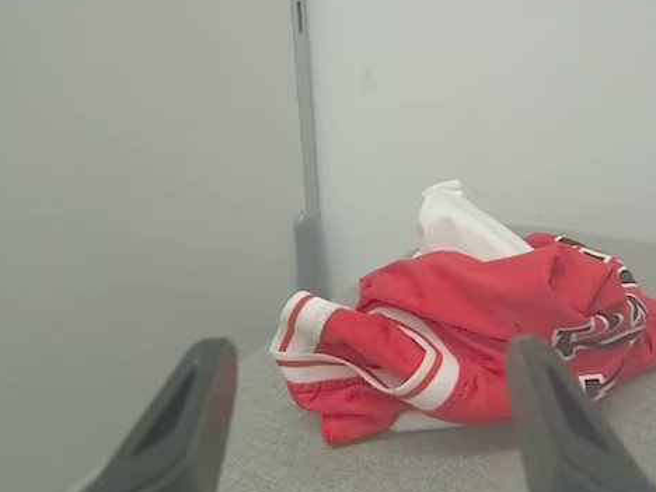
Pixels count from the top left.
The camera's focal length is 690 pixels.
In the actual world, the point at [101, 379] is how far from the point at [442, 293]?
Answer: 21.9 inches.
Depth comparison between the point at [383, 140] and the point at [442, 293]: which is farther?
Answer: The point at [383, 140].
How far away from the viewer does the point at [219, 66] sit?
Answer: 32.7 inches.
Based on this photo, what's the distance between the point at [171, 185] and the point at [471, 146]?
Answer: 14.1 inches.
